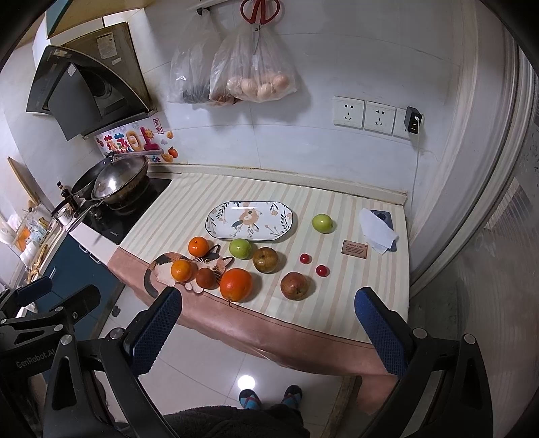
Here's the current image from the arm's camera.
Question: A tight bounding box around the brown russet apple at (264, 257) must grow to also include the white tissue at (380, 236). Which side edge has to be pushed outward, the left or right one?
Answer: right

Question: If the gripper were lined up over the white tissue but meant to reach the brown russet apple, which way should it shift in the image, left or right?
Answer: left

